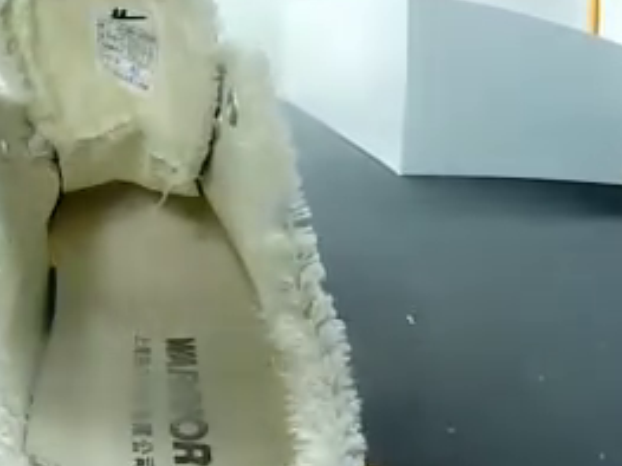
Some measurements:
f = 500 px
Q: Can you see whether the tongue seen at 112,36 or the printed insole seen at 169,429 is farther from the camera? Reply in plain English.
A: In terms of distance to the camera, between the tongue seen at 112,36 and the printed insole seen at 169,429 the larger belongs to the tongue.
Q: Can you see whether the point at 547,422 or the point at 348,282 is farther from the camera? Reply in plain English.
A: In terms of distance to the camera, between the point at 547,422 and the point at 348,282 the larger belongs to the point at 348,282.
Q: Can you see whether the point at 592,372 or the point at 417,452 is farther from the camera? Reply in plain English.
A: In terms of distance to the camera, between the point at 592,372 and the point at 417,452 the larger belongs to the point at 592,372.
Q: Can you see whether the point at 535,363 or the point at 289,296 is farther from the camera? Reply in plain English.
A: In terms of distance to the camera, between the point at 535,363 and the point at 289,296 the larger belongs to the point at 535,363.
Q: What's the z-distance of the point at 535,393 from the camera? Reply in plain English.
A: The photo places the point at 535,393 at a depth of 16.5 cm.
